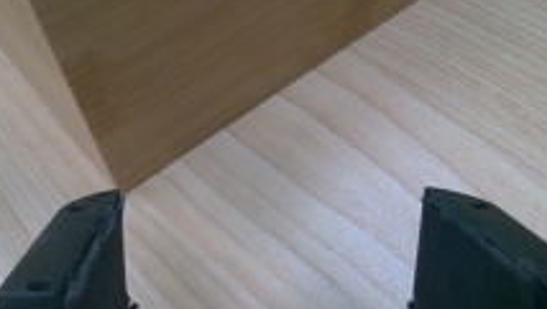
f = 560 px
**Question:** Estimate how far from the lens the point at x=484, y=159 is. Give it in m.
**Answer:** 0.144 m.

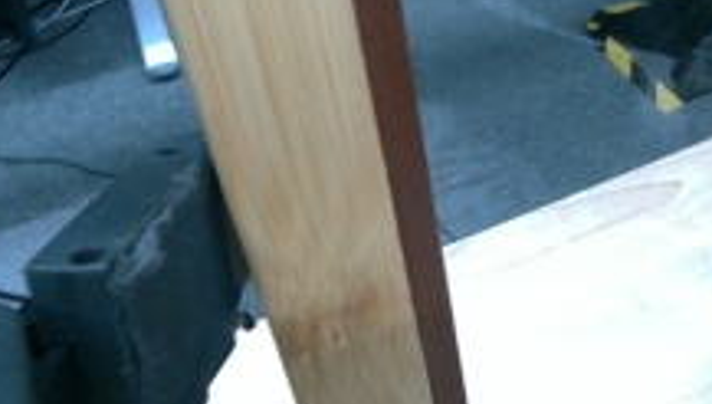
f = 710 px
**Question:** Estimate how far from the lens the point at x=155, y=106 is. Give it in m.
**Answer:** 1.485 m.

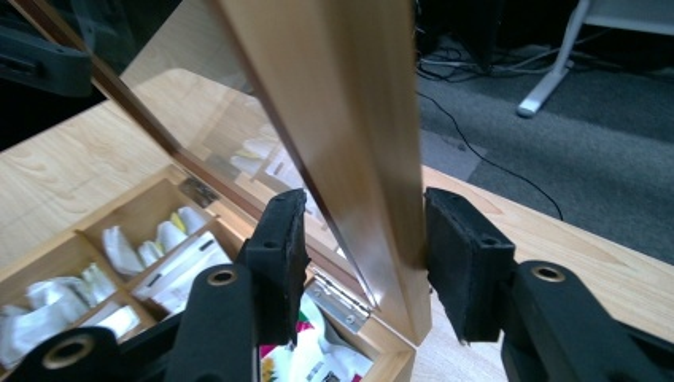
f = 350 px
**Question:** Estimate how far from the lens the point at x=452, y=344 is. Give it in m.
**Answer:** 0.233 m.

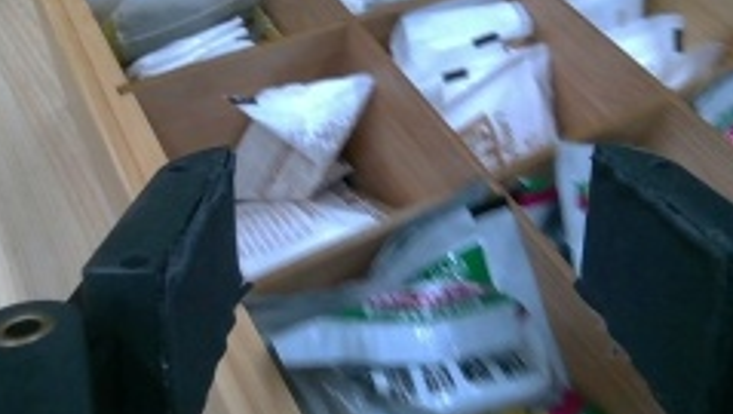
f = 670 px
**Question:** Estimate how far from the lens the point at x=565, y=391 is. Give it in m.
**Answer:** 0.164 m.

